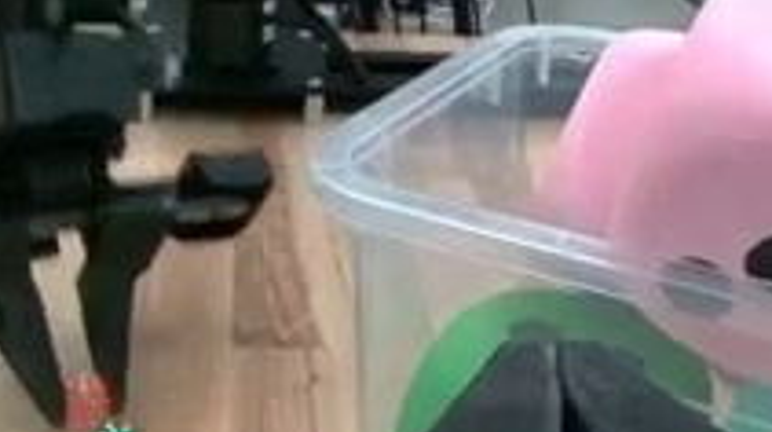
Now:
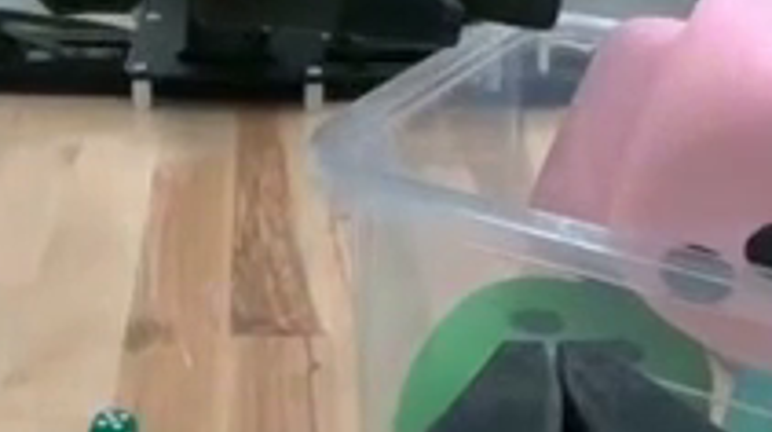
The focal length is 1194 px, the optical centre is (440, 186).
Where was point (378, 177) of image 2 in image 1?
[379, 190]
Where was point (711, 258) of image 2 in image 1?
[711, 271]
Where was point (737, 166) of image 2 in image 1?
[736, 180]
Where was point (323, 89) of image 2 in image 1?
[324, 101]
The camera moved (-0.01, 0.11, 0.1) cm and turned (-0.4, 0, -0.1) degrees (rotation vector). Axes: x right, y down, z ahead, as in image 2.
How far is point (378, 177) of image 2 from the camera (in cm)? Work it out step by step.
In image 1: (379, 190)
Lens distortion: small
Without the rotation = (379, 190) rotated by (0.4, 0, 0.1) degrees = (379, 182)
Parallax in y = 182 - 177 = 5 px, too small to triangulate
Estimated depth: about 30.6 cm
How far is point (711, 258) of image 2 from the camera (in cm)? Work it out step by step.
In image 1: (711, 271)
Lens distortion: small
Without the rotation = (711, 271) rotated by (0.4, 0, 0.1) degrees = (711, 263)
Parallax in y = 263 - 258 = 5 px, too small to triangulate
Estimated depth: about 27.3 cm
